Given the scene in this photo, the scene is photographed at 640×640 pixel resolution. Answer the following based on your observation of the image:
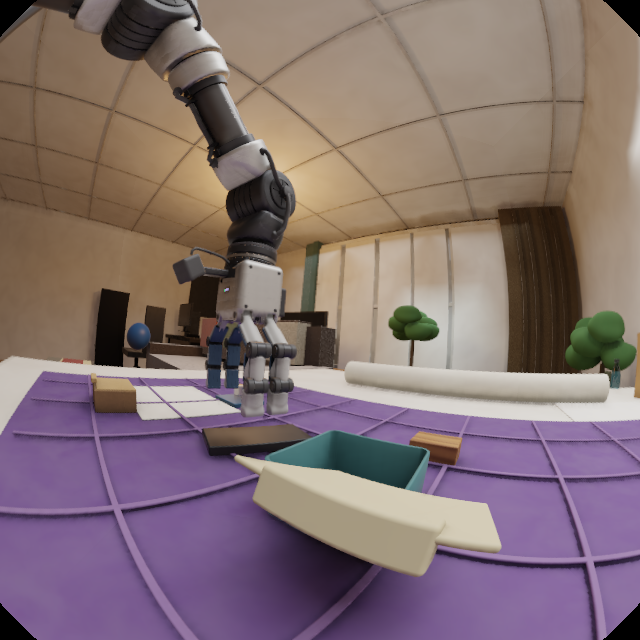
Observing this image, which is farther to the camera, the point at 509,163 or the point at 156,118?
the point at 509,163

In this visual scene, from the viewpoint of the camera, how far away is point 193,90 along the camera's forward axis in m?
0.188

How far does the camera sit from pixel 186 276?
228 mm

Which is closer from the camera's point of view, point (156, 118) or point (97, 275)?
point (156, 118)

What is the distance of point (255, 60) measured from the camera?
1.057 m

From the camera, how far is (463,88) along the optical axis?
1078 mm

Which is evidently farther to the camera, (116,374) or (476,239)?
(476,239)

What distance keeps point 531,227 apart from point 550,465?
3.177 meters

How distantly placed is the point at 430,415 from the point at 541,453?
26.5 centimetres

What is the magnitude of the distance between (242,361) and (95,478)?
2614 mm

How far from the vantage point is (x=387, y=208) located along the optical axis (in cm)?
304.8

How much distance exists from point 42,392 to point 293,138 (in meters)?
2.448

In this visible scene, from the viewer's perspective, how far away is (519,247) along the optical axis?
221.6cm

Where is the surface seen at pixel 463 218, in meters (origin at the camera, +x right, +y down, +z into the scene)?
(1.942, -1.374, 2.928)

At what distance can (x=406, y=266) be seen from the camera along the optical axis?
324.9 cm

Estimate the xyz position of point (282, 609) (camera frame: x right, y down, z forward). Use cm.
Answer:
(-1.8, 13.9, 6.6)

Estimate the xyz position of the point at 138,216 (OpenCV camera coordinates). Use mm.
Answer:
(-3021, -1722, 3302)

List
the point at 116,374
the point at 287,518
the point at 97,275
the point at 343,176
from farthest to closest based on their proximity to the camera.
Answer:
the point at 97,275 → the point at 343,176 → the point at 116,374 → the point at 287,518

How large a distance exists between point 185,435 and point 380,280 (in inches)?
134.77

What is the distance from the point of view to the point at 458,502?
0.294ft

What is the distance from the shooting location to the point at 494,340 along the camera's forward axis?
2448mm

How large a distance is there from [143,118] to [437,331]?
134.84 inches

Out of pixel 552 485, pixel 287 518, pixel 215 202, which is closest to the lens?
pixel 287 518
